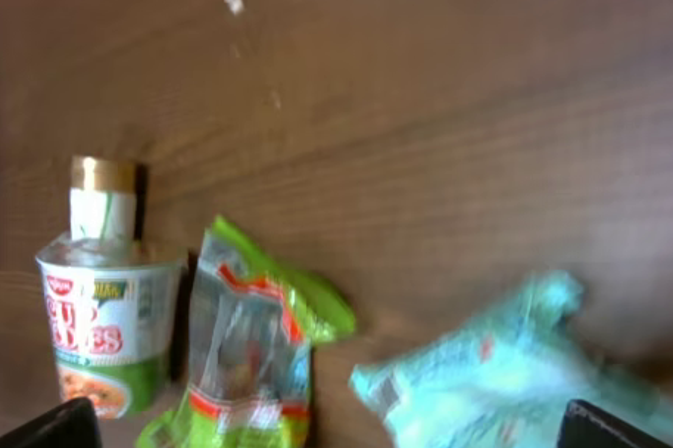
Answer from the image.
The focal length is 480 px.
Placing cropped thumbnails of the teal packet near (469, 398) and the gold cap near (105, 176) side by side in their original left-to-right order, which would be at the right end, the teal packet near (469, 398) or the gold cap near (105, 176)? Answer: the teal packet
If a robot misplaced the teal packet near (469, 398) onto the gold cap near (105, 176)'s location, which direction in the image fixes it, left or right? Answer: right
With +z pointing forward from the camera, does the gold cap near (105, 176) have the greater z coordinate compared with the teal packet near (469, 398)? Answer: yes
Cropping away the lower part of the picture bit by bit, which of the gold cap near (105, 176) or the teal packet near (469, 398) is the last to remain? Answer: the gold cap
